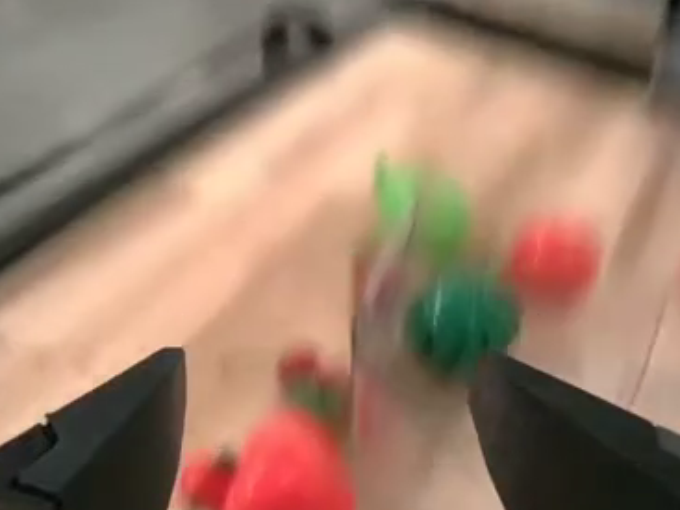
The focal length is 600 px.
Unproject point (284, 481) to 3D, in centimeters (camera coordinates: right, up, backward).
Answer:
(-2.3, -9.3, -24.5)

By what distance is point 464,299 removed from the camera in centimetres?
31.7

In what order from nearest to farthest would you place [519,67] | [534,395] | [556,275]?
[534,395] < [556,275] < [519,67]

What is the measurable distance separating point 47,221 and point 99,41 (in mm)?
2277

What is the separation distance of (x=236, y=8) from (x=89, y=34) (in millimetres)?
652

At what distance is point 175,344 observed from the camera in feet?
1.12

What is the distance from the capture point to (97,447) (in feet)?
0.21

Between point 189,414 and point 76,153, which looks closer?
point 189,414

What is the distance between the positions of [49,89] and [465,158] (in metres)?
2.01

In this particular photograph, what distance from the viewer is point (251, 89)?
21.13 inches

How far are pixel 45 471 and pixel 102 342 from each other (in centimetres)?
29.8

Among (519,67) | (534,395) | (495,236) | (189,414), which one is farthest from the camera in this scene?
(519,67)

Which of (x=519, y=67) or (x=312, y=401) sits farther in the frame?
(x=519, y=67)

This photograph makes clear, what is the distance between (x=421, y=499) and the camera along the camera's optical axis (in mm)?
292

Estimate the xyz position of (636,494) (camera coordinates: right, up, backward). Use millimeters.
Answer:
(32, -26, -68)

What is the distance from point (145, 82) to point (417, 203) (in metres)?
2.00

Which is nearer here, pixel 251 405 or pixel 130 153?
pixel 251 405

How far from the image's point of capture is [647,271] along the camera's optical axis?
1.394 ft

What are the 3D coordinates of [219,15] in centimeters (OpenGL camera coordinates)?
(-52.8, 103.7, -257.9)

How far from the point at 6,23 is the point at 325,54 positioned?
240.5 cm

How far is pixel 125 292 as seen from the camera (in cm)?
36.3

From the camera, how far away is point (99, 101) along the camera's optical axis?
6.707ft

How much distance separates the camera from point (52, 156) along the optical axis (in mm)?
1798
